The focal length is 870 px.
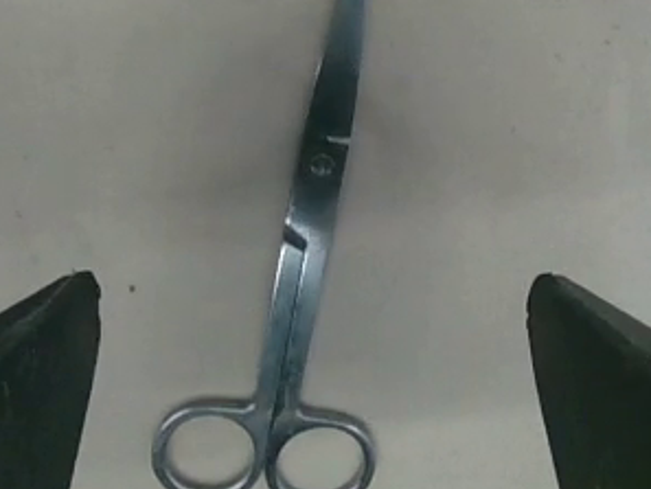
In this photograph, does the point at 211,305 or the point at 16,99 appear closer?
the point at 16,99

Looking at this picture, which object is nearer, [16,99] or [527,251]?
[16,99]

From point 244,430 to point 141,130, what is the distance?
75 millimetres

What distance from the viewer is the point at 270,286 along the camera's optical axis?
18.7cm

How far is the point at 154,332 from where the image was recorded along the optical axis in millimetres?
189

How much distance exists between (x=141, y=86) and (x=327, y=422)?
0.09 m

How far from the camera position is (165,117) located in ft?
0.56

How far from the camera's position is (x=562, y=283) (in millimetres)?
139

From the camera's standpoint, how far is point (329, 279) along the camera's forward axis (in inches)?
7.38

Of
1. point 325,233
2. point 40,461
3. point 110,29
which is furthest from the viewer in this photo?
point 325,233

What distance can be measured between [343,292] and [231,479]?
55mm

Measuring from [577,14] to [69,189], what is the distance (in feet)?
0.35

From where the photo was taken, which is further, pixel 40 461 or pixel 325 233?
pixel 325 233

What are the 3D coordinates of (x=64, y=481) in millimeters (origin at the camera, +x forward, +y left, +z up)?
(132, 40, -36)

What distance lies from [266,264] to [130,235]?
0.03 m

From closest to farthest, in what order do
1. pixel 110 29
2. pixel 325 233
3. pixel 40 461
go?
pixel 40 461
pixel 110 29
pixel 325 233

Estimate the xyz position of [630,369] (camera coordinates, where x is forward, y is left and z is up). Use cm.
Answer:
(10.2, -3.6, -1.5)

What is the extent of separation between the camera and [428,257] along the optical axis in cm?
18.8

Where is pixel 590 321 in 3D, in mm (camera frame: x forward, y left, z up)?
(118, -36, -10)

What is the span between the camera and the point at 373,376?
0.20 metres

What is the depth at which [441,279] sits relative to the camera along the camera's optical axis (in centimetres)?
19.1

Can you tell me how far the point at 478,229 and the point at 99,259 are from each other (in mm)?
81

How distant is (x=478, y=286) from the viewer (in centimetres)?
19.2
